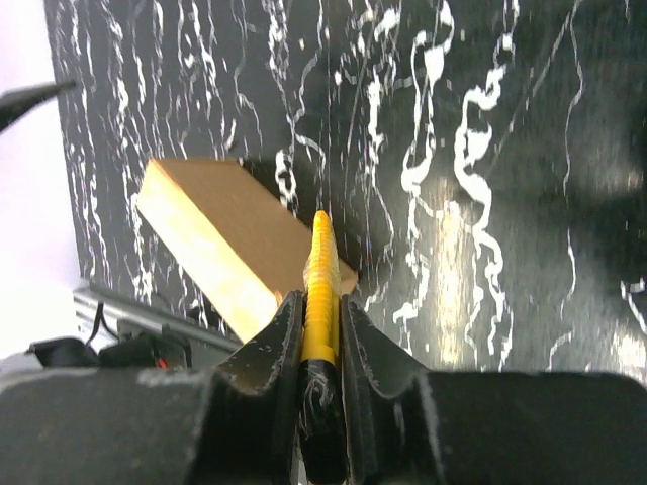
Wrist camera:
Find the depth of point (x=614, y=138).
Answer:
20.7 cm
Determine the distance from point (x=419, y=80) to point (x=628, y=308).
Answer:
18.8 cm
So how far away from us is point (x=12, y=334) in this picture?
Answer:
70.8 cm
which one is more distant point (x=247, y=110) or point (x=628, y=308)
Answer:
point (x=247, y=110)
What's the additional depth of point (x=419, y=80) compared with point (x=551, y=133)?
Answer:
4.4 cm
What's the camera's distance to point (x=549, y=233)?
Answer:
23.3 cm
